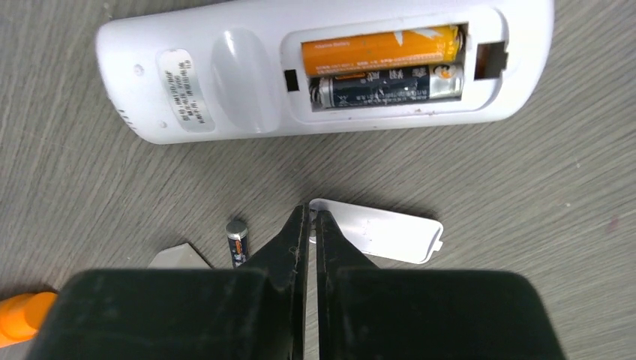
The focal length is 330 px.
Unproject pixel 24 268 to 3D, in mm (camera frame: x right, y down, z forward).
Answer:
(-200, 59, 217)

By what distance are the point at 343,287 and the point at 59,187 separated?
19.4cm

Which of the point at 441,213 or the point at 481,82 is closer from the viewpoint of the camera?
the point at 481,82

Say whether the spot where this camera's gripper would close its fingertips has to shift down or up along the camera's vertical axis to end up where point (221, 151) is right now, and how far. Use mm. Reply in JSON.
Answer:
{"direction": "up", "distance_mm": 30}

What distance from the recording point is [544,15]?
8.3cm

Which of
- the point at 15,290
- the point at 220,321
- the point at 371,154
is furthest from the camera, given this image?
the point at 15,290

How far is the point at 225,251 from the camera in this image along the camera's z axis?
179 millimetres

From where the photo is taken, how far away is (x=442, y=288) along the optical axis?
33 mm

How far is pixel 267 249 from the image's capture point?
0.096 metres

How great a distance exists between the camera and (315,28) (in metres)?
0.091

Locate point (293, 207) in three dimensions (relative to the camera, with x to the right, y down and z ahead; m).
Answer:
(-0.012, 0.012, 0.154)

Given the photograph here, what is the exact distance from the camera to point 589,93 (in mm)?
108

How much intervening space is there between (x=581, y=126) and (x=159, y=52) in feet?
0.477

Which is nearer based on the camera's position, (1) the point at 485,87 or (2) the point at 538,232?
(1) the point at 485,87

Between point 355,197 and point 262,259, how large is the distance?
0.067 meters

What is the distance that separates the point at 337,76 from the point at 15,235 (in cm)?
22.5

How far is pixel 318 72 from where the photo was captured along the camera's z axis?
0.097 m

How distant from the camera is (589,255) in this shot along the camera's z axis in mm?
147

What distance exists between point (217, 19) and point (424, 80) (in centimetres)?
6.4

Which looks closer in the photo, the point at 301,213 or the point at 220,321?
the point at 220,321

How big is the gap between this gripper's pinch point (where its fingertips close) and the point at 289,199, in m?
0.014

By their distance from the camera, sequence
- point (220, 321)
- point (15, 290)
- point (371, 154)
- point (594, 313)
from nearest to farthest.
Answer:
point (220, 321), point (371, 154), point (594, 313), point (15, 290)

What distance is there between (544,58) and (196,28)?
0.101 m

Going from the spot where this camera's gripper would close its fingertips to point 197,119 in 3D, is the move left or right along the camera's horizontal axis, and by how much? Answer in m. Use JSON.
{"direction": "left", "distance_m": 0.038}

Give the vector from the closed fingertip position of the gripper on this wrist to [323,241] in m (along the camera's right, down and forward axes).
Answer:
(0.004, 0.002, -0.046)

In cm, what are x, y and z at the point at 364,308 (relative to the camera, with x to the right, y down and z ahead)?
(0.4, 1.3, 3.2)

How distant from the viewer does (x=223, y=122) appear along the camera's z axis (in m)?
0.110
